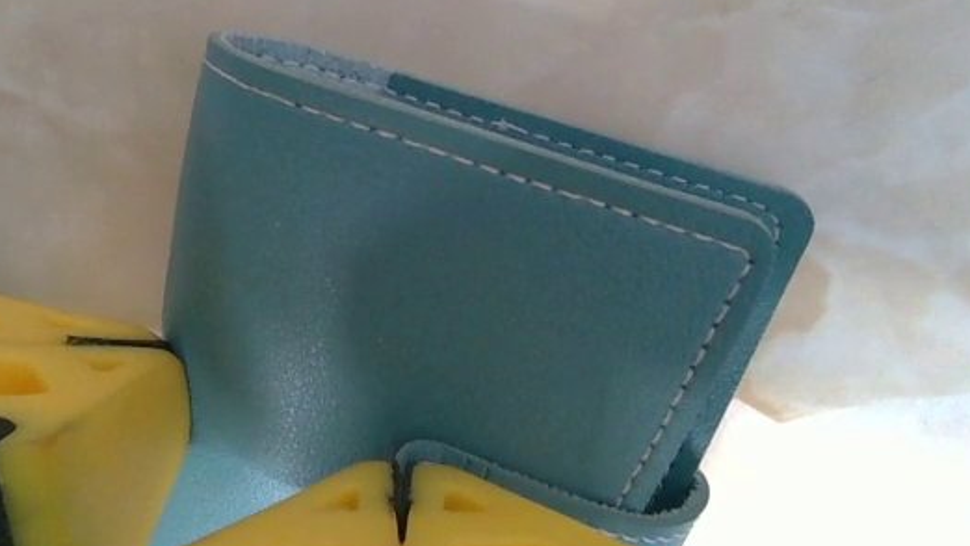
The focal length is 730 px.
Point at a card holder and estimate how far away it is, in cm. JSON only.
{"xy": [422, 272], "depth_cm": 8.3}
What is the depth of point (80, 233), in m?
0.112
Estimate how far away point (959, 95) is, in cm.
8.8
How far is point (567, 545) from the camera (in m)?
0.069
